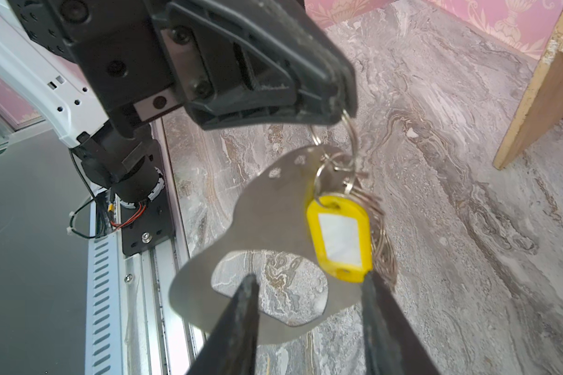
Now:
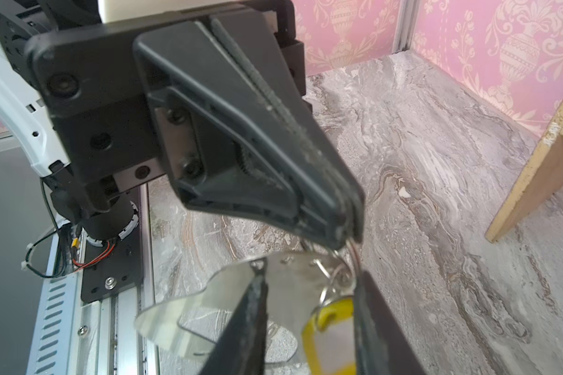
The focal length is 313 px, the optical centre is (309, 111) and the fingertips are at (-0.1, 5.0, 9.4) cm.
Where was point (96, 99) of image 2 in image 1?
[106, 23]
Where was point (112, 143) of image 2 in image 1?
[128, 71]
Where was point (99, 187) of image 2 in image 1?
[123, 117]
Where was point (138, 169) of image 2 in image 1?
[156, 99]
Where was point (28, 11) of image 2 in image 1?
out of view
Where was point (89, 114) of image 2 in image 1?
[102, 39]
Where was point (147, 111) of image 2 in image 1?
[154, 35]
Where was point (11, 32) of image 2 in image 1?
out of view
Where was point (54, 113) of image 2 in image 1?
[71, 40]
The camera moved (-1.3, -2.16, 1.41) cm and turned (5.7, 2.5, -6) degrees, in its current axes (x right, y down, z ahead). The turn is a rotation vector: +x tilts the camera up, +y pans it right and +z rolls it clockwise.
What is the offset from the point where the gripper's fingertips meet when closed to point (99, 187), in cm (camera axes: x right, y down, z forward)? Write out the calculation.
Match in image 1: (123, 117)
Lens distortion: small
Corrected for the turn = (123, 117) rotated by (-5.7, -2.5, 6) degrees = (102, 128)
Parallax in y = 128 - 187 = -59 px
Pixels from centre = 128 - 111 = 17 px
Depth = (focal length * move down - pixels from centre * move ahead) / parallax = (313 * (-2.16) - 17 * 1.41) / (-59) = (-676.08 - 23.97) / (-59) = -700.05 / (-59) = 11.9 cm
Right of the camera ~ -8.0 cm
Down from the camera ~ 2.7 cm
Offset = (right, down, depth) - fingertips = (-8.0, 2.7, 11.9) - (-0.1, 5.0, 9.4) = (-7.9, -2.3, 2.5) cm
If I closed now, would that point be between the fingertips? no
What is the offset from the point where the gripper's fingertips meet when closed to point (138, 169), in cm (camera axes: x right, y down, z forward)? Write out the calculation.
Match in image 1: (156, 99)
Lens distortion: small
Corrected for the turn = (156, 99) rotated by (-5.7, -2.5, 6) degrees = (139, 113)
Parallax in y = 113 - 169 = -56 px
Pixels from centre = 113 - 111 = 2 px
Depth = (focal length * move down - pixels from centre * move ahead) / parallax = (313 * (-2.16) - 2 * 1.41) / (-56) = (-676.08 - 2.82) / (-56) = -678.9 / (-56) = 12.1 cm
Right of the camera = (x - centre x) * depth / focal length = (138 - 309) * 12.1 / 313 = -6.6 cm
Down from the camera = (y - centre y) * depth / focal length = (169 - 111) * 12.1 / 313 = 2.2 cm
Offset = (right, down, depth) - fingertips = (-6.6, 2.2, 12.1) - (-0.1, 5.0, 9.4) = (-6.5, -2.8, 2.7) cm
If I closed now, would that point be between the fingertips? no
